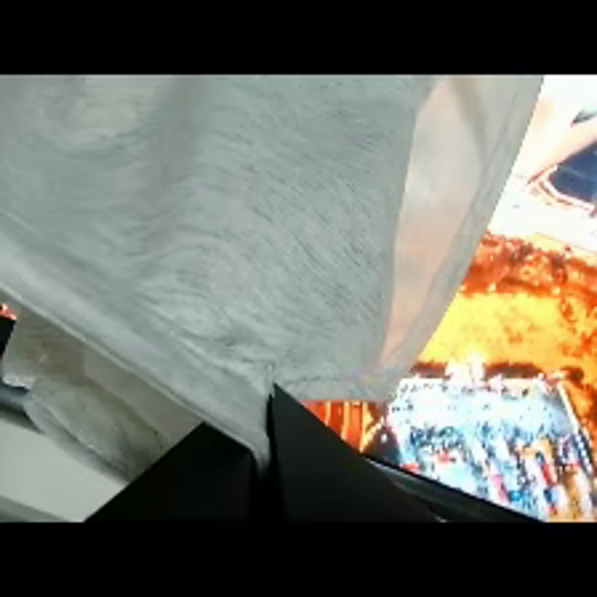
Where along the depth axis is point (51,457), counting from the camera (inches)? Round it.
approx. 19 inches
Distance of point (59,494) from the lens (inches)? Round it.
approx. 20 inches
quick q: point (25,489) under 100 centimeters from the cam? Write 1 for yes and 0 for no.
1
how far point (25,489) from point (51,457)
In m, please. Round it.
approx. 0.04 meters
